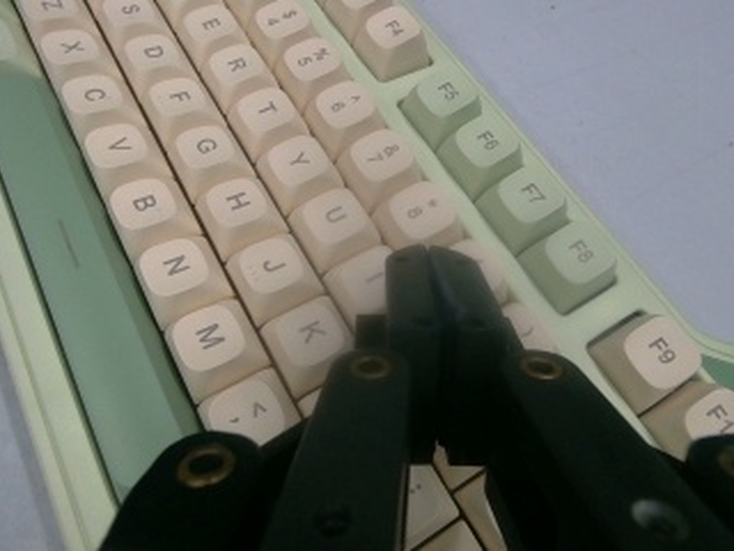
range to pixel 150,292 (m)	0.11
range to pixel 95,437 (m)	0.10
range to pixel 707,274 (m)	0.17
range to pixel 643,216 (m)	0.18
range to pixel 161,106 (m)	0.13
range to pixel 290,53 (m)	0.14
